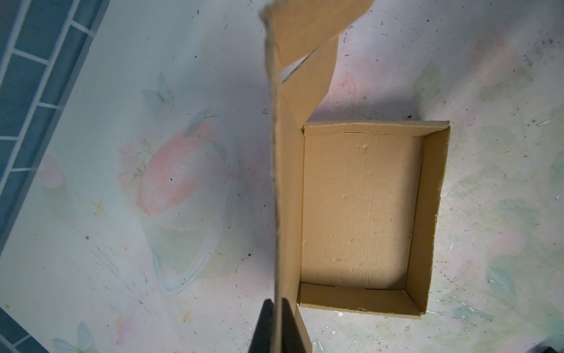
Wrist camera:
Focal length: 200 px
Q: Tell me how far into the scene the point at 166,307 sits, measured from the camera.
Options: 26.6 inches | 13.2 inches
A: 13.2 inches
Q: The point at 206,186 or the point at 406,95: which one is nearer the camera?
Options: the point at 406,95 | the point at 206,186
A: the point at 406,95
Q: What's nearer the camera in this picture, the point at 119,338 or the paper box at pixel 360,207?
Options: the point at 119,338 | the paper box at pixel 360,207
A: the paper box at pixel 360,207
